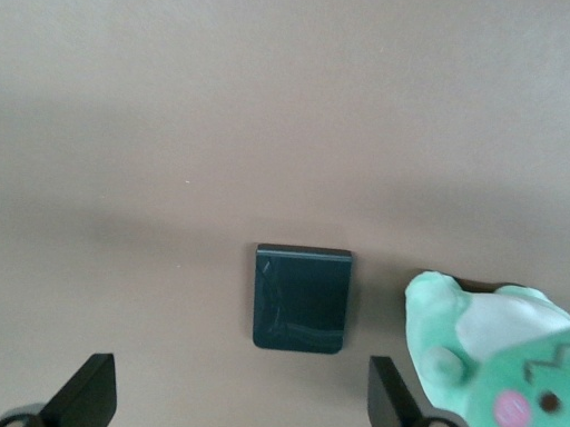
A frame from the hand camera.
Prompt: What is the depth value of pixel [332, 171]? A rough figure will do. Say it as you would aloud.
Response: Thirty-one centimetres.

Prompt: Say the depth of pixel [57, 224]. A rough figure will do. Say it as you would aloud.
Response: Thirty-four centimetres.

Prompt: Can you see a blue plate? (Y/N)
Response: N.

Prompt: Where in the image can you see the pale green plush toy?
Response: [507, 365]

